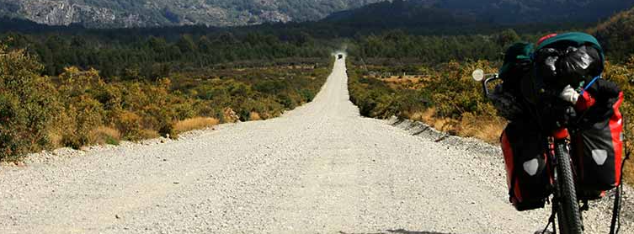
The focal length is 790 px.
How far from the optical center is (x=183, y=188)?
1129 cm

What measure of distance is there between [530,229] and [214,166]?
7.85 meters

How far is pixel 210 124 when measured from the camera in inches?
1426

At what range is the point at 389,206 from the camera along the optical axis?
30.9ft

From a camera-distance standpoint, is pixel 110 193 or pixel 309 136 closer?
pixel 110 193

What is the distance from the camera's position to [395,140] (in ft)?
73.2

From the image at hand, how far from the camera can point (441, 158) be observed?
15940mm

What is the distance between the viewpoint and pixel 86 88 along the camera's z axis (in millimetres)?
28314

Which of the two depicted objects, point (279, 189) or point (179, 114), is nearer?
point (279, 189)

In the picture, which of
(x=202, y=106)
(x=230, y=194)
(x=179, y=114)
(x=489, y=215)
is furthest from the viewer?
(x=202, y=106)

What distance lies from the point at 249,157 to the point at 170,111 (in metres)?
13.0

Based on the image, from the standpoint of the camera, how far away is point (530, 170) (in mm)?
6427

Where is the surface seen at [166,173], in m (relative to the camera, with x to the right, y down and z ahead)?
(-2.53, 0.95, 13.29)

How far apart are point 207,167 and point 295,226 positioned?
257 inches

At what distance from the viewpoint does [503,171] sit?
43.3ft

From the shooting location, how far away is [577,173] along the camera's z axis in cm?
646

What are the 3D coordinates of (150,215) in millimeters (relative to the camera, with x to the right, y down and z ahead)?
(-1850, 1089, 8804)

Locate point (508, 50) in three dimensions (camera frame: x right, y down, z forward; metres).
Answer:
(1.67, -0.58, 6.81)

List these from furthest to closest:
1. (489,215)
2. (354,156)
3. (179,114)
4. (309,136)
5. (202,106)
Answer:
(202,106) → (179,114) → (309,136) → (354,156) → (489,215)

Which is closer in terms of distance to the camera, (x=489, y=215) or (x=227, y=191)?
(x=489, y=215)

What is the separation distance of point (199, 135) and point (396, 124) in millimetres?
12697

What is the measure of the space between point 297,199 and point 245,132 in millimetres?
19199

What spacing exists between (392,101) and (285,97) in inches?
1086
